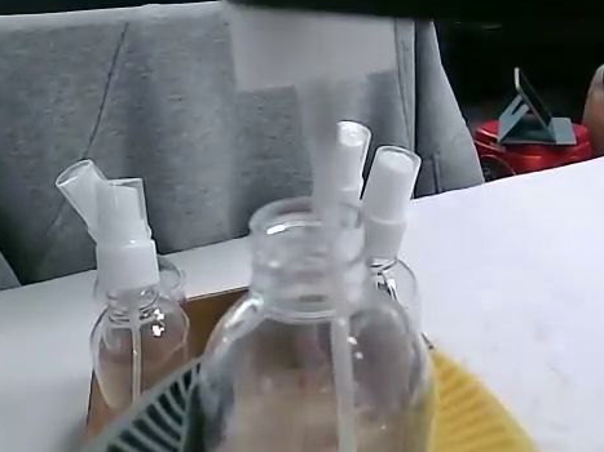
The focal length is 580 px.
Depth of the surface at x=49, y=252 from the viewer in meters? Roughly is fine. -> 0.47 m
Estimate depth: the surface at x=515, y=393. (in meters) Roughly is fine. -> 0.32 m
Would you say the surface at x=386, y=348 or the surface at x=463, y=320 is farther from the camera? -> the surface at x=463, y=320
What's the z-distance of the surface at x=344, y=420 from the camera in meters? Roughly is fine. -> 0.10 m
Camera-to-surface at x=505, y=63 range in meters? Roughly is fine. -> 1.86 m
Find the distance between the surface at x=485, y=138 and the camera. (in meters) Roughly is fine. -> 1.65 m
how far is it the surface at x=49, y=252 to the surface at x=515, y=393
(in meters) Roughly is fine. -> 0.37 m
